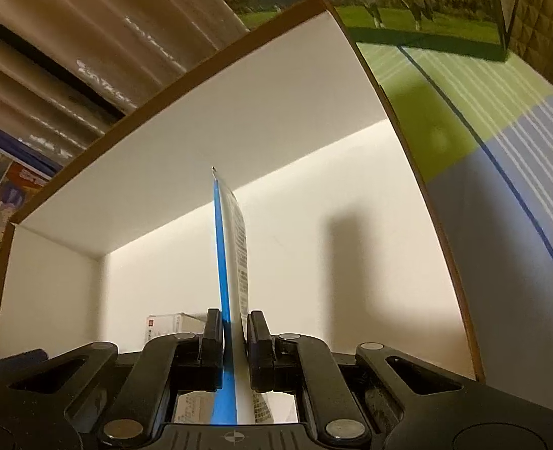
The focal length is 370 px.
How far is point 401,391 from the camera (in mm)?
67

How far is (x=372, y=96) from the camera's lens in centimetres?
24.2

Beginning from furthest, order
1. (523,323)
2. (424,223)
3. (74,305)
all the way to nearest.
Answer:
1. (74,305)
2. (424,223)
3. (523,323)

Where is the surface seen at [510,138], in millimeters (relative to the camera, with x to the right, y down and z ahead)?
(156, -56, 211)

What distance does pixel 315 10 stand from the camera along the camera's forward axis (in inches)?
7.15

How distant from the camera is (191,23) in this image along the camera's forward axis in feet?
3.955

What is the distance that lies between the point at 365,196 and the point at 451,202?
2.34 inches

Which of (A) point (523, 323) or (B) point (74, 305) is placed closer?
(A) point (523, 323)

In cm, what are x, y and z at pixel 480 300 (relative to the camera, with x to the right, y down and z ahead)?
(11.6, 4.2, 19.0)

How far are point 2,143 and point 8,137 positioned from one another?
1.6cm

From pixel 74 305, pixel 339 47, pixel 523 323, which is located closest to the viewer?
pixel 523 323

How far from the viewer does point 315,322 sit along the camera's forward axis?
0.236 meters

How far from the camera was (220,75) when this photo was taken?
0.212 meters

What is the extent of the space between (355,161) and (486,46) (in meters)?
0.137

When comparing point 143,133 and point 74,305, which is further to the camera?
point 74,305

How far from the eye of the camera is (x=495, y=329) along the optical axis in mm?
179

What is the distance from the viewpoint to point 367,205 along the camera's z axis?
25.0 cm

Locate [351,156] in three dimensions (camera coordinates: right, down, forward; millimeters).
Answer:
(55, -49, 269)

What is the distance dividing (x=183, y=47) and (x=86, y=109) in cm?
43.5

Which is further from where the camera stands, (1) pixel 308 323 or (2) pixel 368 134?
(2) pixel 368 134

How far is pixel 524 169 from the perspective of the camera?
0.200 metres

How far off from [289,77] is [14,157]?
35.5cm

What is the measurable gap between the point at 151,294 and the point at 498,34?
13.83 inches
